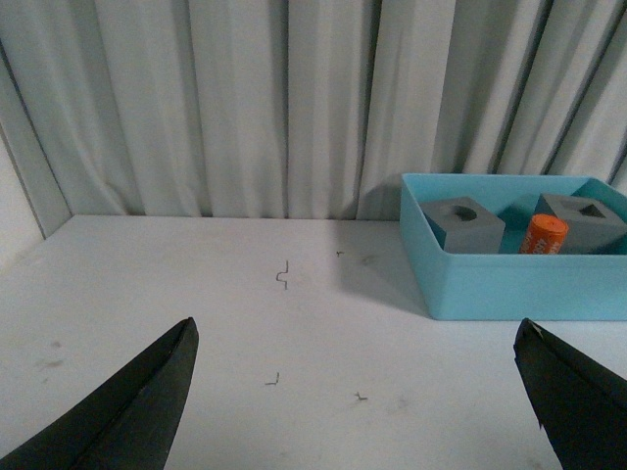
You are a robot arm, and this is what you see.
[INFO] the cube at (464, 227) offset left or right of the jaws: 7.3 inches right
[INFO] the light blue box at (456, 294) offset left or right of the jaws: 6.2 inches right
[INFO] fingertip plane to the cube at (464, 227): 14.3 inches
